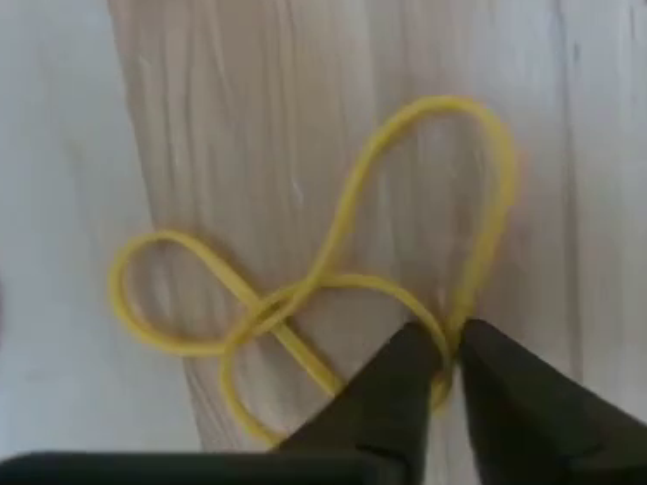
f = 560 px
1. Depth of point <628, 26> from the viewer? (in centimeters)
8.4 cm
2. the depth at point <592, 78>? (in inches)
3.4 in
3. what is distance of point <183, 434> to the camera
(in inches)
3.9 in
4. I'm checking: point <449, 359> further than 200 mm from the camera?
no
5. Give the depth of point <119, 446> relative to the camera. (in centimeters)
9.9 cm
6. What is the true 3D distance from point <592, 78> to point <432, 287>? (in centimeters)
4.3 cm
